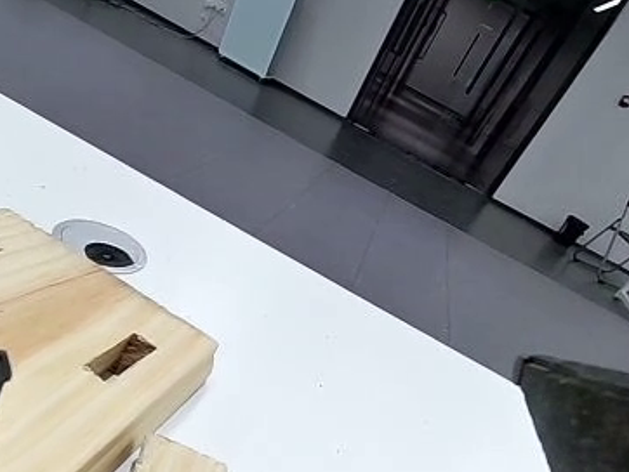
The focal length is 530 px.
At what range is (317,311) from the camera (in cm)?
39.8

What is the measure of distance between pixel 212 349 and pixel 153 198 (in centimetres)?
22.5

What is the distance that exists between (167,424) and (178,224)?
22.1 cm

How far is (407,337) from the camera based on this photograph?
43.2cm

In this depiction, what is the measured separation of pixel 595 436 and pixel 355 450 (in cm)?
21.9

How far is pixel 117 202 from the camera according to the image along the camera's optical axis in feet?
1.328

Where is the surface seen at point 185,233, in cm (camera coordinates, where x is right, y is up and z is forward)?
(-10.1, 0.2, 41.0)

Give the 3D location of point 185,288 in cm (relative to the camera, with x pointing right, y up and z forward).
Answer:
(-8.5, -3.4, 34.1)

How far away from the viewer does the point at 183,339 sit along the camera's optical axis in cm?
24.6

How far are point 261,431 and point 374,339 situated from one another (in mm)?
166

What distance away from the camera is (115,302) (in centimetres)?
24.8

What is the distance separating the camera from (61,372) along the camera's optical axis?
192mm

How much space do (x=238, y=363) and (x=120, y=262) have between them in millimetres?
105

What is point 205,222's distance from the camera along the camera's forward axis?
447mm

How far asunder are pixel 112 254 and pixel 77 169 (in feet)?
0.399

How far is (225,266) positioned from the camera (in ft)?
1.290

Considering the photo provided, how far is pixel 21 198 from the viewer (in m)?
0.344

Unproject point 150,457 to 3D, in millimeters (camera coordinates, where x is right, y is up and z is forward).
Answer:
(-62, -83, 185)
